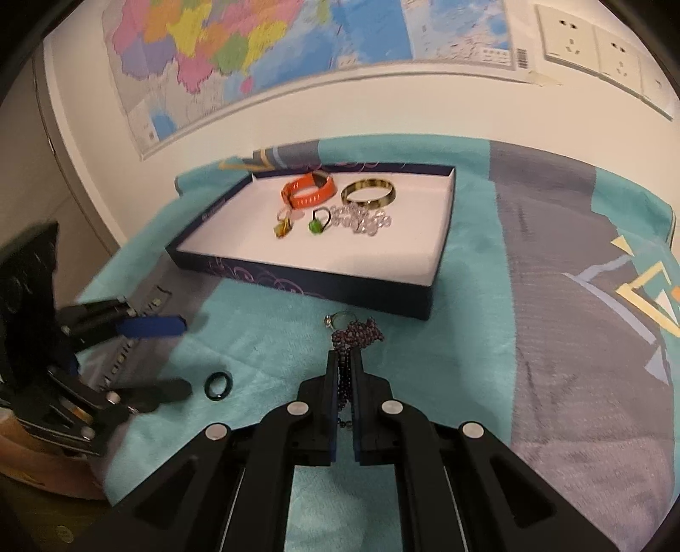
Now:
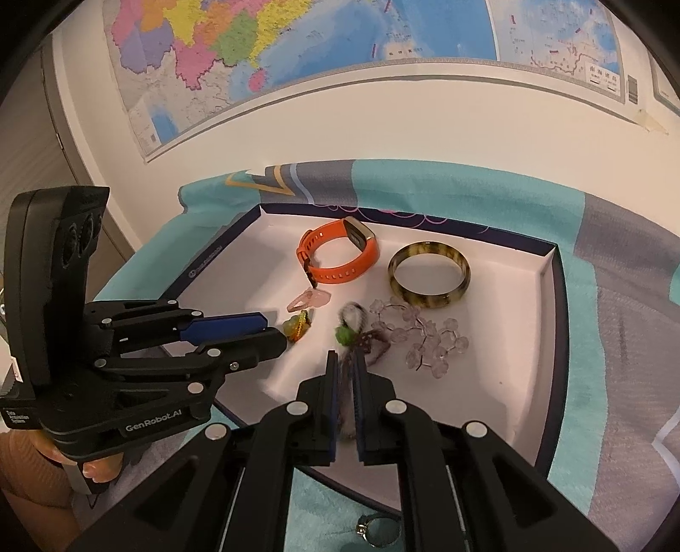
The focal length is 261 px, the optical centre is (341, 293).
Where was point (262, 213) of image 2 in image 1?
[253, 179]
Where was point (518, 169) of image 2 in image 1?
[435, 131]
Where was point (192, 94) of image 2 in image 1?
[191, 97]
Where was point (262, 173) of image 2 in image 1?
[251, 156]
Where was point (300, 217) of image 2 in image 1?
[281, 179]
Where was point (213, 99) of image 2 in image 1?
[210, 100]
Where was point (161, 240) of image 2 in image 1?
[164, 216]
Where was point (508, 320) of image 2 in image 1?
[421, 211]
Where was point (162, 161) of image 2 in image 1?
[158, 156]
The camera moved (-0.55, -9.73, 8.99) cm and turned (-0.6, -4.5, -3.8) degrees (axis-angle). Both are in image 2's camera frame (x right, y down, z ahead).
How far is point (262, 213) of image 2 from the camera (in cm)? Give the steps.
In image 1: (253, 179)
Lens distortion: too large to triangulate
Estimated depth ≈ 28.4 cm
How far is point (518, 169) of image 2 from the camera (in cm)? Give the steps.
In image 1: (435, 131)
Lens distortion: too large to triangulate
Estimated depth ≈ 19.0 cm
